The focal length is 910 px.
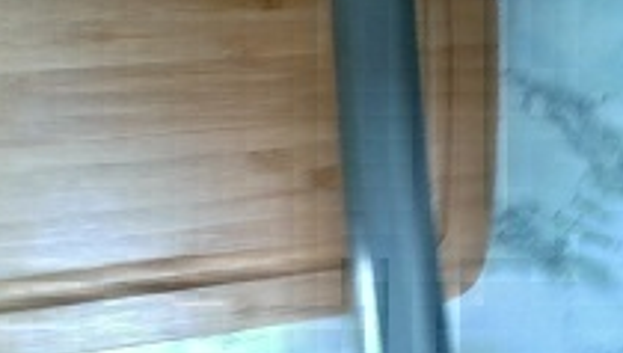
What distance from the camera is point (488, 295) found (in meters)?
0.312

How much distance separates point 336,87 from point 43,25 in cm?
8.9

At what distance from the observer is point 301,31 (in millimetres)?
284

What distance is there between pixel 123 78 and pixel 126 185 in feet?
0.105

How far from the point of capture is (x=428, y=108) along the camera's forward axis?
291mm

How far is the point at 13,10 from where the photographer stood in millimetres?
269

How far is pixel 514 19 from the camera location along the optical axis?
31.7 centimetres

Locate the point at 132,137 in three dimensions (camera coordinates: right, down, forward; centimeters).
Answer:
(-5.4, -1.2, 27.4)

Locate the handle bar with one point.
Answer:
(390,229)

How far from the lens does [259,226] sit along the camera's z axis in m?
0.281

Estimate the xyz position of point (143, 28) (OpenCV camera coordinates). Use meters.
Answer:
(-0.051, -0.045, 0.275)

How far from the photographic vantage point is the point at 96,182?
0.272 meters

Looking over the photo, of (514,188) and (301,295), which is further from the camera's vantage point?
(514,188)

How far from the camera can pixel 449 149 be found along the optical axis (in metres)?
0.292

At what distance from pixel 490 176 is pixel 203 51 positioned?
0.327 feet

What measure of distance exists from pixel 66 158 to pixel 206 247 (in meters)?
0.049
